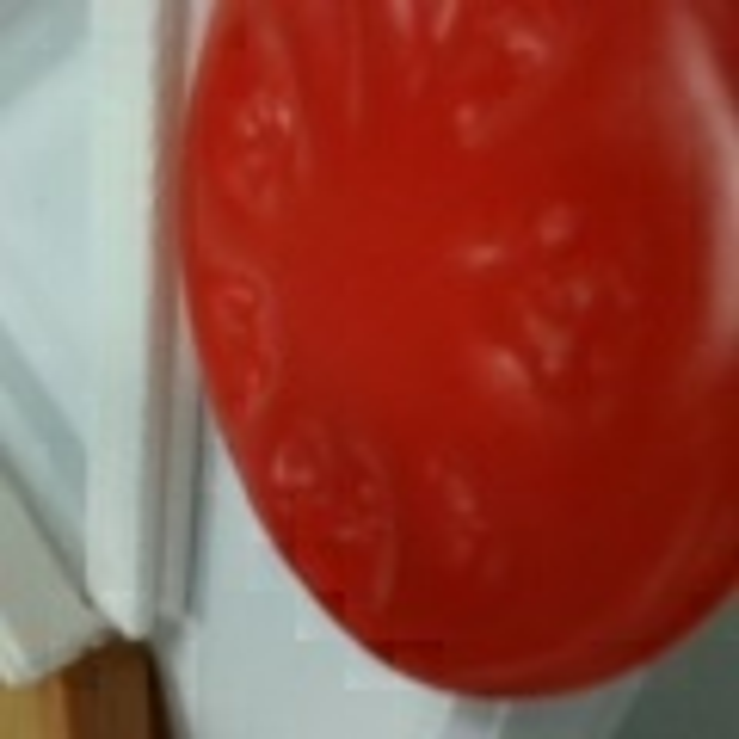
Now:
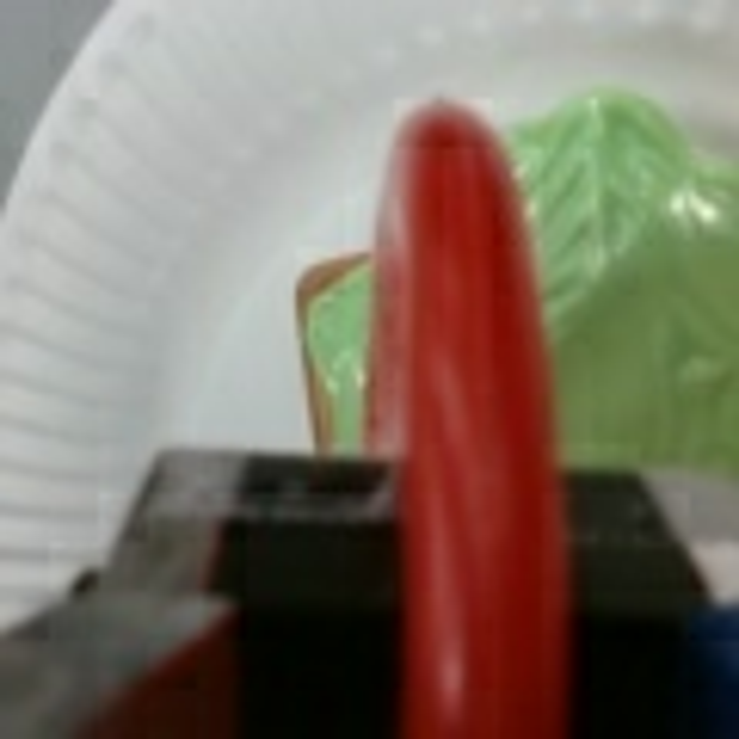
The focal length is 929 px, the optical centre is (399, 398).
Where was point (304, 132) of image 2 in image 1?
out of view
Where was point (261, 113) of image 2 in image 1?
out of view
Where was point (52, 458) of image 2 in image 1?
out of view
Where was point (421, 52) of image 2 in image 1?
out of view
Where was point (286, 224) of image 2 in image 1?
out of view
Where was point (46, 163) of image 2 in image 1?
out of view
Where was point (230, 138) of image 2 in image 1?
out of view
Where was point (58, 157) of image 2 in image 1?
out of view
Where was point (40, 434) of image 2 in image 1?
out of view
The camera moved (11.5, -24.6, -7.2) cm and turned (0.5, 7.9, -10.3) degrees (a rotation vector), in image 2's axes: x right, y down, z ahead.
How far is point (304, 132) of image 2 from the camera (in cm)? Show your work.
In image 1: out of view, so can't triangulate
Estimated depth ~ 14.4 cm
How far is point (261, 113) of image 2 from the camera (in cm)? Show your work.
In image 1: out of view, so can't triangulate
Estimated depth ~ 14.4 cm
